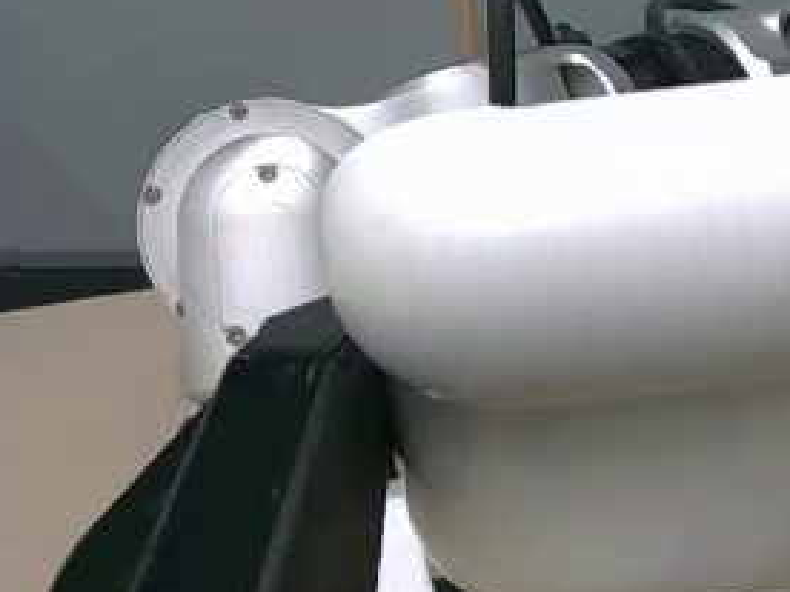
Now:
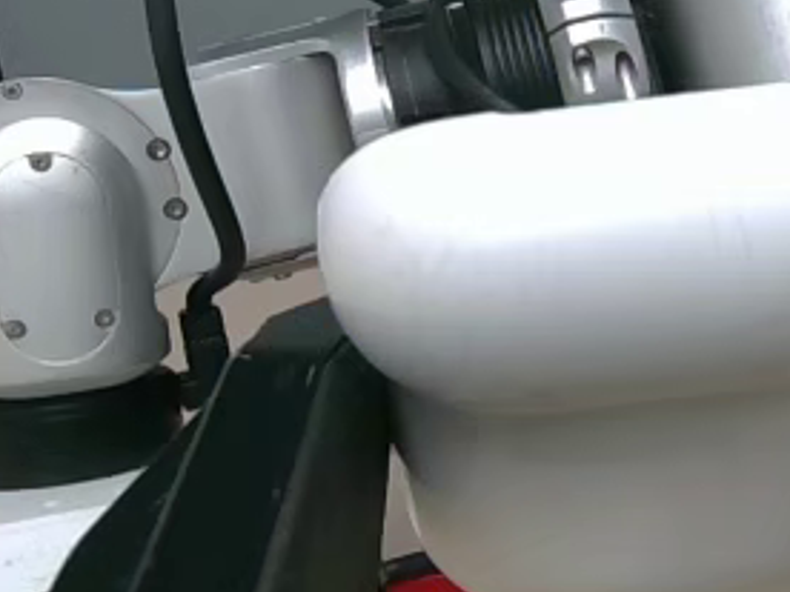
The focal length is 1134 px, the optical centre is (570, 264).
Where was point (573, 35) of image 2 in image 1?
moved
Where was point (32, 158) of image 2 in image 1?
moved
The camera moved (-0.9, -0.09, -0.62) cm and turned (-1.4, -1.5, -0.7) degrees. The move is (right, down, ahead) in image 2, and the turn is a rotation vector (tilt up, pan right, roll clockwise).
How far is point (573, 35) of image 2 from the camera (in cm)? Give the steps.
Match in image 1: it moved, so can't triangulate
Estimated depth ≈ 26.0 cm
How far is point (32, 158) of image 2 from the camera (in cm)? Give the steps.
Match in image 1: it moved, so can't triangulate
Estimated depth ≈ 24.4 cm
